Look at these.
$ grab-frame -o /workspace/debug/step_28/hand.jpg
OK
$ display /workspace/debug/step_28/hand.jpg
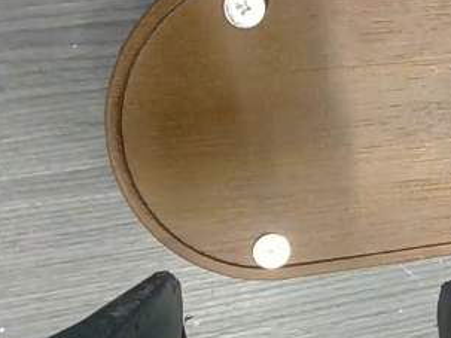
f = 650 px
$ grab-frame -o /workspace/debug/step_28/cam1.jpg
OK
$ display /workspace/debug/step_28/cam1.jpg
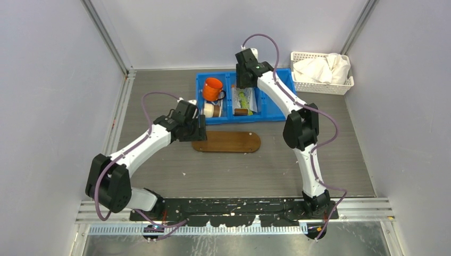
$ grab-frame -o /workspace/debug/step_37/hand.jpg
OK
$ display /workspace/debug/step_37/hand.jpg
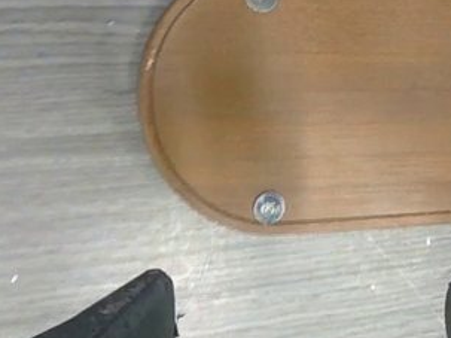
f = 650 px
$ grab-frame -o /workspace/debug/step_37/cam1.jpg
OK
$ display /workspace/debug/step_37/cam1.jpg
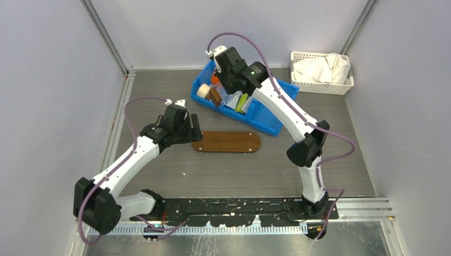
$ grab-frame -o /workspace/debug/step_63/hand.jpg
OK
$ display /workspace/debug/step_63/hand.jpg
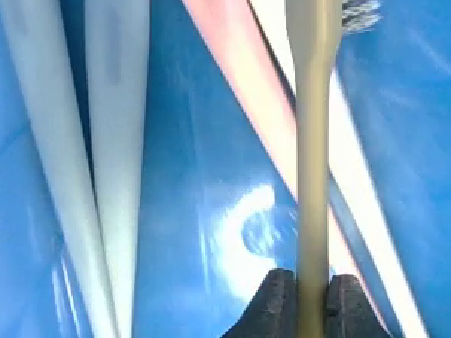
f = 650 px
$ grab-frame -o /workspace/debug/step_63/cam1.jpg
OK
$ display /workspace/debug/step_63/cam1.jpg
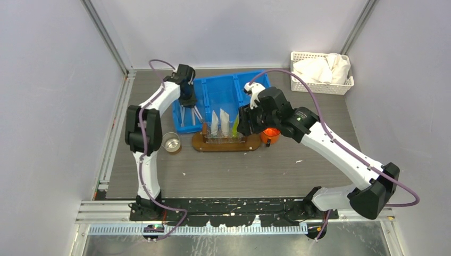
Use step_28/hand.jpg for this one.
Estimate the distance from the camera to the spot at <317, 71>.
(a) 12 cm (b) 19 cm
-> b
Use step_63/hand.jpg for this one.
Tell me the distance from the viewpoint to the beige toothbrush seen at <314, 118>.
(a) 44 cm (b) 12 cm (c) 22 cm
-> b
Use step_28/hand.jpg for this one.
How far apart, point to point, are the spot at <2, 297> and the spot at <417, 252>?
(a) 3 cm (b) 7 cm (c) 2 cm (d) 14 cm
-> d
